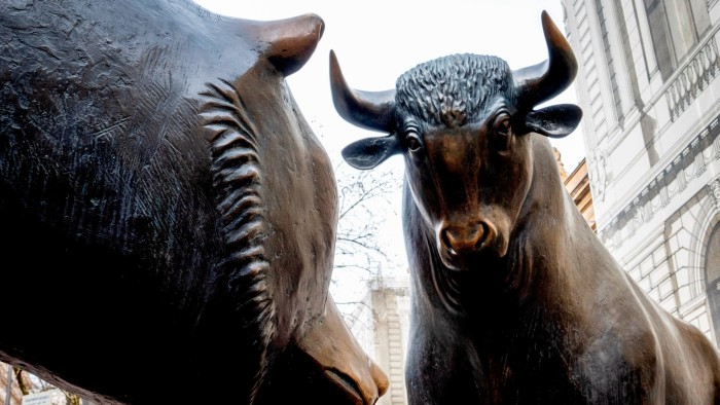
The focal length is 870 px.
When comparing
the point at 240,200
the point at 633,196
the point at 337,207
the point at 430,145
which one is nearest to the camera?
the point at 240,200

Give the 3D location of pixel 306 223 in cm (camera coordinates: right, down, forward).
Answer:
(-6, 2, 97)

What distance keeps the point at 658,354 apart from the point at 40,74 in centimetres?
275

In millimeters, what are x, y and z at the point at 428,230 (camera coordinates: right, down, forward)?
(241, 100, 3055)

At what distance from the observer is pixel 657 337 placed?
10.8 feet

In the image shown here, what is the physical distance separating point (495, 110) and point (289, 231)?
79.0 inches

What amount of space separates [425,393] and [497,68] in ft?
3.93

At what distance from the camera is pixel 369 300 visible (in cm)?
1588

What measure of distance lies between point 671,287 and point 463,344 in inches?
488

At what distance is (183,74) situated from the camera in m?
0.89

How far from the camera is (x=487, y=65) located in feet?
9.80

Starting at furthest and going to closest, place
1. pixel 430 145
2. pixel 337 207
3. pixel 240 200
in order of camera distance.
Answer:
pixel 430 145
pixel 337 207
pixel 240 200

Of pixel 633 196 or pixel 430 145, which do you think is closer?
pixel 430 145

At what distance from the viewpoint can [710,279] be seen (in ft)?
43.0

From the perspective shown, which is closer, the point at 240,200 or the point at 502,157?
the point at 240,200

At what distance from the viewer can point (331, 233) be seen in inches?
41.3

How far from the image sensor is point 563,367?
2.96 m

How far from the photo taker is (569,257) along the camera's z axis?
315 centimetres

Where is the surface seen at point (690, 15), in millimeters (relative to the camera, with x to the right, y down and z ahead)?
(5060, -2856, 13273)

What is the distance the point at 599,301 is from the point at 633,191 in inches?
502

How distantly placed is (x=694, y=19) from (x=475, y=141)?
11667 millimetres

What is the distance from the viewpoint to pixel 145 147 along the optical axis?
830 mm

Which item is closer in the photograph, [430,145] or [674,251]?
[430,145]
